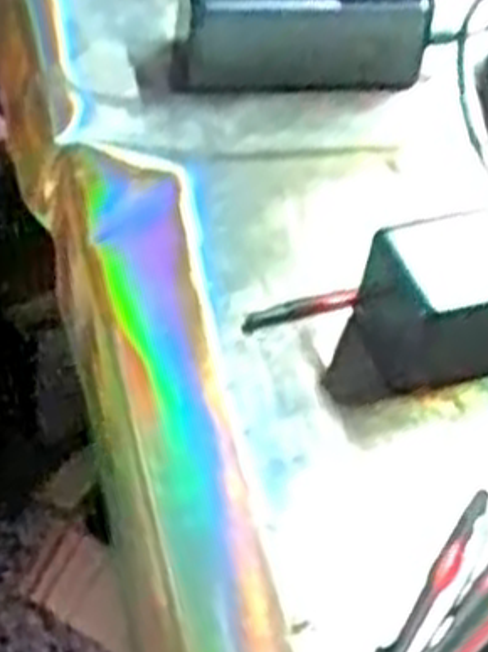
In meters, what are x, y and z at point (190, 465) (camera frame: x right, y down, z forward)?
(-0.021, 0.056, 0.489)

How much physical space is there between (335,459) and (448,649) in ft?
0.32

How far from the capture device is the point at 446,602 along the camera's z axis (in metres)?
0.43

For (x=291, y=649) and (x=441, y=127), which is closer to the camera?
(x=291, y=649)

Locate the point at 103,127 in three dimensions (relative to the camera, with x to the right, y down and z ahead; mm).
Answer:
(-71, -98, 635)

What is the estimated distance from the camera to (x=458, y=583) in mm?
440

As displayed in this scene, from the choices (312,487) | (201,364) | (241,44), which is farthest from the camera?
(241,44)

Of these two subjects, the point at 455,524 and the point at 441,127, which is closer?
the point at 455,524

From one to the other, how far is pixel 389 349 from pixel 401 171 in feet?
0.55

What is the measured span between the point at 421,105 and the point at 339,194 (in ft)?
0.40

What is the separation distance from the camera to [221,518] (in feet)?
1.54

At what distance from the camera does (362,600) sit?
1.454 ft

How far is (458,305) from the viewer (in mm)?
484

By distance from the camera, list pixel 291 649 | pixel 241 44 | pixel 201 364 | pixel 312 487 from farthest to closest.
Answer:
pixel 241 44 → pixel 201 364 → pixel 312 487 → pixel 291 649

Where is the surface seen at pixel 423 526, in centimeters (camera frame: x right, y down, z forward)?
(6.9, 7.7, 46.7)

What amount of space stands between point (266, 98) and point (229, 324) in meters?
0.17

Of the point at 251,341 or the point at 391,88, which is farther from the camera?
the point at 391,88

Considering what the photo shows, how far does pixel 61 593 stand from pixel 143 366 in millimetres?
409

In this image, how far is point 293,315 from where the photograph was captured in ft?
1.74

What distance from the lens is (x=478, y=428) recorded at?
503mm

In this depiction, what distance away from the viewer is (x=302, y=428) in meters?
0.48

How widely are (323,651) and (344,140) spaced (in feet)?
0.96

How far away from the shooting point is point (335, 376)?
50.4 centimetres
